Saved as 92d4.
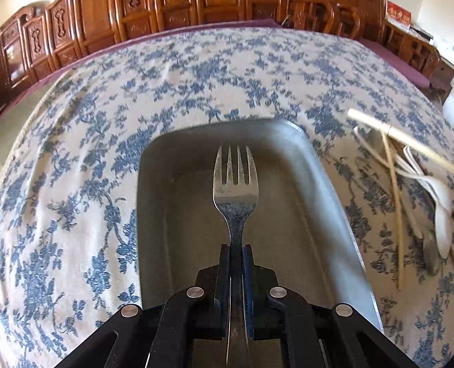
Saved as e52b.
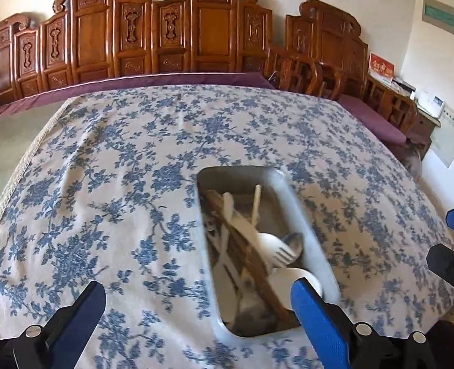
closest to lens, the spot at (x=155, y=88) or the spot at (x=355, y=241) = The spot at (x=355, y=241)
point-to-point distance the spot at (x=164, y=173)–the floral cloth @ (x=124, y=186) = 7 cm
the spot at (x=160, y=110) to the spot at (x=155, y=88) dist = 17 cm
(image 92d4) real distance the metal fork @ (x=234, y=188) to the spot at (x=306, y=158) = 6 cm
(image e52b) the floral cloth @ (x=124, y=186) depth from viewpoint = 32 cm
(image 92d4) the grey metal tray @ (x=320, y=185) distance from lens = 14 cm
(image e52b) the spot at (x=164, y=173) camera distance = 36 cm
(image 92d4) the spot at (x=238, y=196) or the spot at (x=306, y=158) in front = The spot at (x=238, y=196)
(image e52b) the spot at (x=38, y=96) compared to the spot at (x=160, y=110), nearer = The spot at (x=160, y=110)
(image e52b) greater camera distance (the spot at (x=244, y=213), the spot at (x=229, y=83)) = The spot at (x=229, y=83)
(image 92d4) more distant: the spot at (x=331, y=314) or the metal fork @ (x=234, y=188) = The metal fork @ (x=234, y=188)
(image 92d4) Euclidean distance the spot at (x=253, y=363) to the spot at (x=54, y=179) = 29 cm
